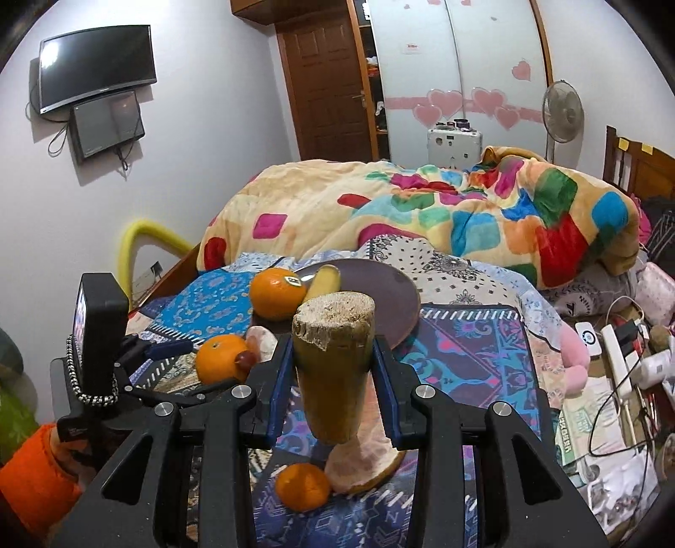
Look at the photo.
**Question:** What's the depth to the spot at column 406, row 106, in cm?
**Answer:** 160

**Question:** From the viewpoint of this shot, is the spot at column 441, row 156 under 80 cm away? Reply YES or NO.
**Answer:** NO.

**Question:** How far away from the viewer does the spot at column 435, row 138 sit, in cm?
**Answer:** 140

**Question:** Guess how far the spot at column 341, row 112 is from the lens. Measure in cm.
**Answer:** 224

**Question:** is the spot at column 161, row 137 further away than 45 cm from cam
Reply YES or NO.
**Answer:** YES.

